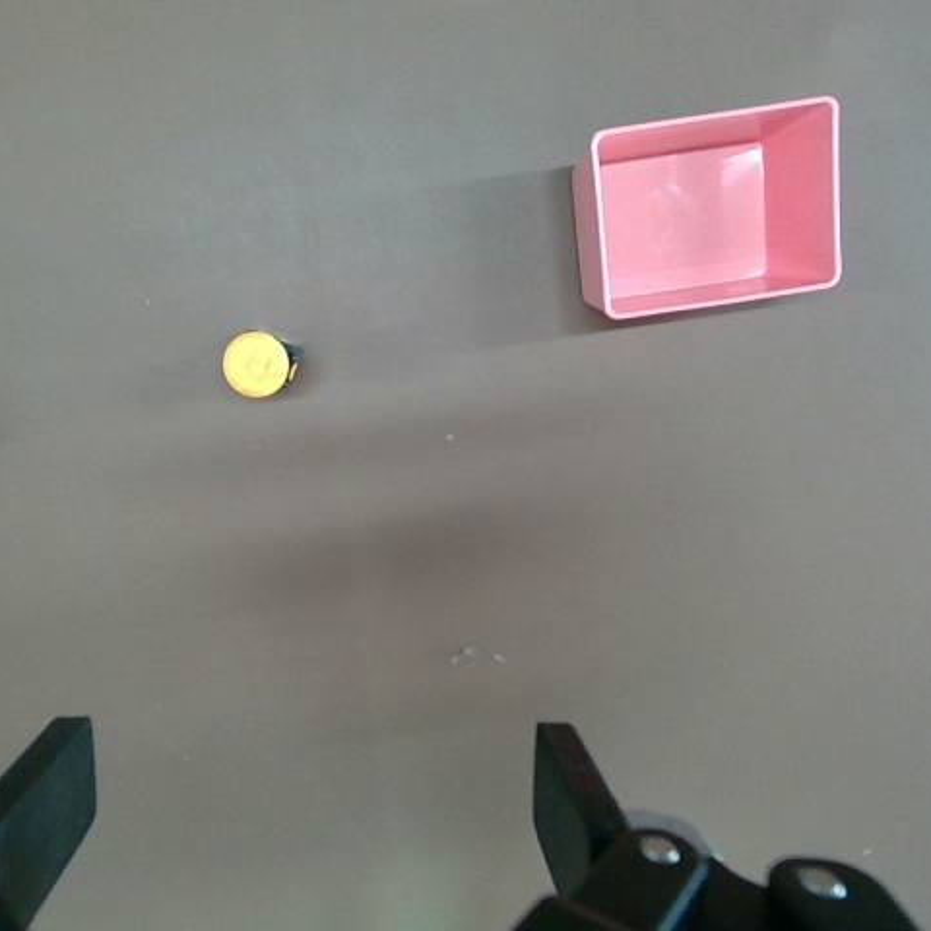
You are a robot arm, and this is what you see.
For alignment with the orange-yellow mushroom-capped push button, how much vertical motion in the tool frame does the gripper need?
Up by 8.9 centimeters
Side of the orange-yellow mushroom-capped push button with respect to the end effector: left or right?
Left
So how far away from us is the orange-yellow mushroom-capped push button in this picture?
About 44.7 centimeters
